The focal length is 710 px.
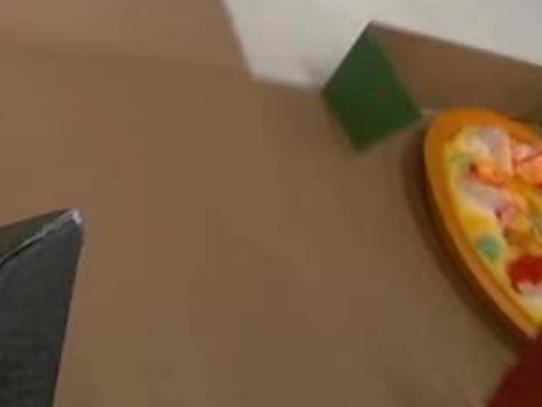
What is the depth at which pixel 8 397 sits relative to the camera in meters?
0.073

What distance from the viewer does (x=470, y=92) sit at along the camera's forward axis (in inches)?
16.04

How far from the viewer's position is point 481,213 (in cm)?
32.2

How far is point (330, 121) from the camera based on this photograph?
1.094ft

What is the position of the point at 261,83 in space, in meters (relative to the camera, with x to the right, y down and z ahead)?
(-0.004, -0.054, 0.317)

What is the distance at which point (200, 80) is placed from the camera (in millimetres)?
292

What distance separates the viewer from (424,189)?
0.347 metres

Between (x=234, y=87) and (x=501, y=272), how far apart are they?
0.138 metres

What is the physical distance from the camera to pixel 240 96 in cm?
30.1

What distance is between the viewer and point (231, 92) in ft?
0.983

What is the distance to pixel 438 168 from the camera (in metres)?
0.329

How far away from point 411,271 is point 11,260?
0.242 metres

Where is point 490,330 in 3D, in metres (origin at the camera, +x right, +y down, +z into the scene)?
(0.094, 0.054, 0.308)

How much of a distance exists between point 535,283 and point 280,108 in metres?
0.135

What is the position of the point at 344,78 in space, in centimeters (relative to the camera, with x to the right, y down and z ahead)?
(3.5, -6.0, 33.6)
